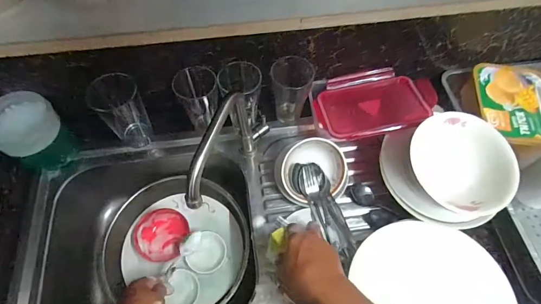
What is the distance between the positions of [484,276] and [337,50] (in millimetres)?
463

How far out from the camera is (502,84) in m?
0.694

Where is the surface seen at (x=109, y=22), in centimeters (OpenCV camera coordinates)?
(-19.8, -15.9, 39.6)

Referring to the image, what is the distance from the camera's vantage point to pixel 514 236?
22.10 inches

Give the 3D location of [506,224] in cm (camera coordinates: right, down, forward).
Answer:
(41.9, 12.8, 57.2)

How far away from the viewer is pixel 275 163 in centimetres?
65.5

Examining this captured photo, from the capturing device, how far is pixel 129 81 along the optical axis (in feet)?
1.892

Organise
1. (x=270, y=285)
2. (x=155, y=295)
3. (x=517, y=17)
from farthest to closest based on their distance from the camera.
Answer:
(x=517, y=17) → (x=270, y=285) → (x=155, y=295)

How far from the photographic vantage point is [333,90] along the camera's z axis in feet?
2.269

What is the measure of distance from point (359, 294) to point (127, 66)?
0.536 m

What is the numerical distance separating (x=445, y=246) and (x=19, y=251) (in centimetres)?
74.6

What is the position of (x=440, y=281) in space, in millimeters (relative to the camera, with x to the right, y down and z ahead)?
(276, 209, 522)

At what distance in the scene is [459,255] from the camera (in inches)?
21.12

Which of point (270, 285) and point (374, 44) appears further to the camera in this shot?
point (374, 44)

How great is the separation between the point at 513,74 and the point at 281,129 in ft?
1.713

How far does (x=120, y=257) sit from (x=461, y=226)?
2.162ft

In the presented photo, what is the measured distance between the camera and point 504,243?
579mm

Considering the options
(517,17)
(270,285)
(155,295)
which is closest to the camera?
(155,295)

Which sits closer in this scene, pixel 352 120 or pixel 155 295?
pixel 155 295

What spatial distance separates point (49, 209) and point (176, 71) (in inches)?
14.55

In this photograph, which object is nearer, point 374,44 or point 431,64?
point 374,44

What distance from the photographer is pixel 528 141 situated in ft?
2.057

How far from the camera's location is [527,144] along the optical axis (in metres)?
0.631
